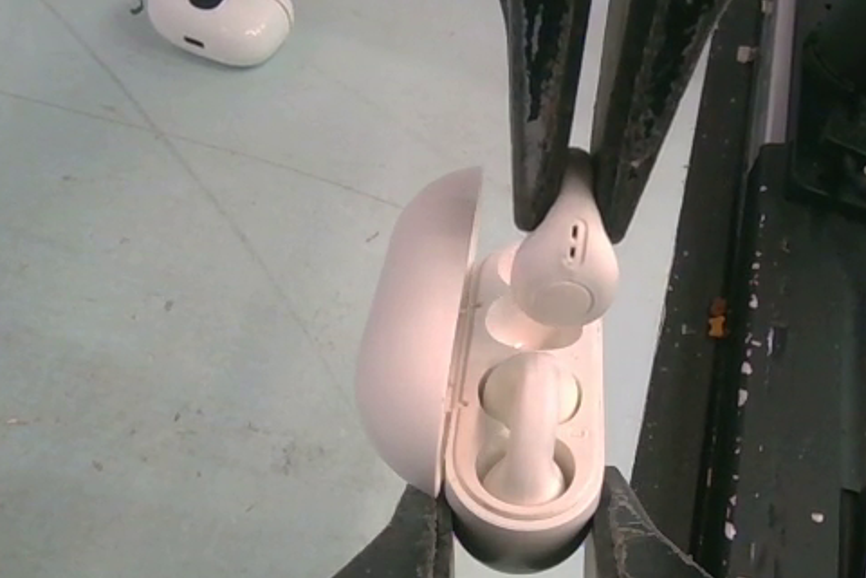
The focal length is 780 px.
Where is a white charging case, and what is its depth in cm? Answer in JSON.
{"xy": [428, 354], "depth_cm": 11.0}
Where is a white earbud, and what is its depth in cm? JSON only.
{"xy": [524, 481], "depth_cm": 11.1}
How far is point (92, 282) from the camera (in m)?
0.261
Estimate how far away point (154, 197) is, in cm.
28.3
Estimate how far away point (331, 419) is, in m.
0.252
